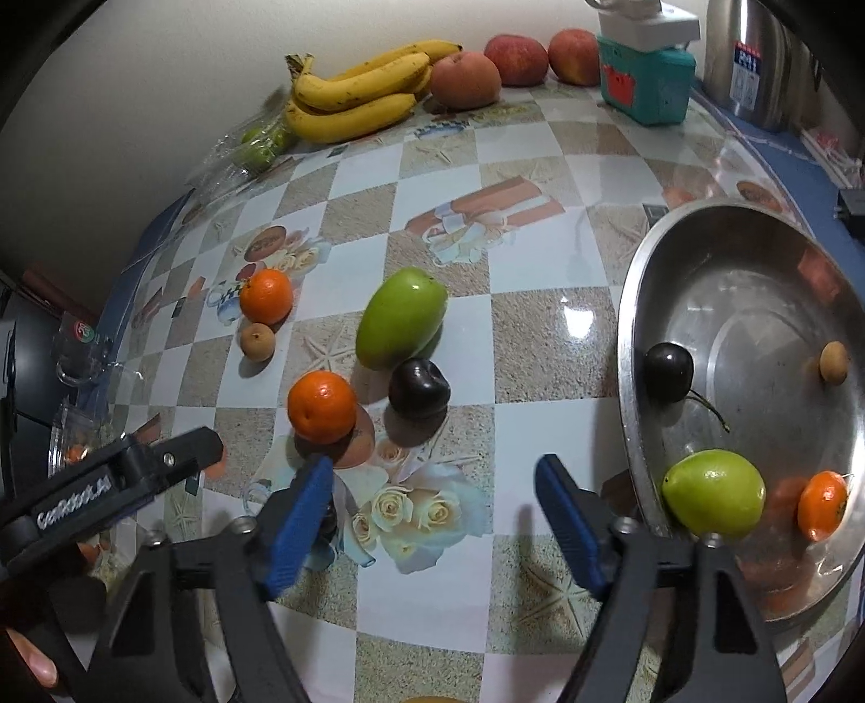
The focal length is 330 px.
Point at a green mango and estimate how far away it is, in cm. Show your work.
Pixel: (401, 317)
Edges: (367, 368), (430, 276)
Span in pixels = √((430 - 367)² + (368 - 276)²) = 112 px
Real span ≈ 5.4 cm
Depth = focal length × real span / span in pixels = 330 × 5.4 / 112 = 15.9 cm
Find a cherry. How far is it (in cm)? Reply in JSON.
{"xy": [667, 371], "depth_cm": 11.7}
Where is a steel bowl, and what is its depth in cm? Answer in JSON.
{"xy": [630, 346], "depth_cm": 11.4}
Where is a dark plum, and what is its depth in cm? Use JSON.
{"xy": [419, 389], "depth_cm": 14.6}
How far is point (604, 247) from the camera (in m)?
0.165
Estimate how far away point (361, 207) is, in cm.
23.7
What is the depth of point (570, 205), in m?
0.180
